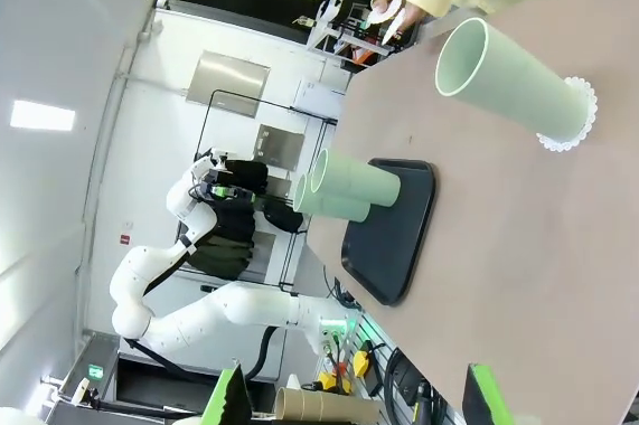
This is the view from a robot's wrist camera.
Prompt: Which has less clearance from the photo's bottom edge, the cup at pixel (339,176) or the tall pale mint-green plastic tumbler at pixel (484,69)?
A: the cup
B: the tall pale mint-green plastic tumbler
Response: A: the cup

Prompt: If the tall pale mint-green plastic tumbler at pixel (484,69) were turned to face toward the cup at pixel (339,176), which way would it face in the image, left or right?
A: right
B: left
Response: B: left

Prompt: Suppose something hits the cup at pixel (339,176) on the side next to the tall pale mint-green plastic tumbler at pixel (484,69). Does the cup at pixel (339,176) move left or right in the image?
A: right
B: left
Response: B: left

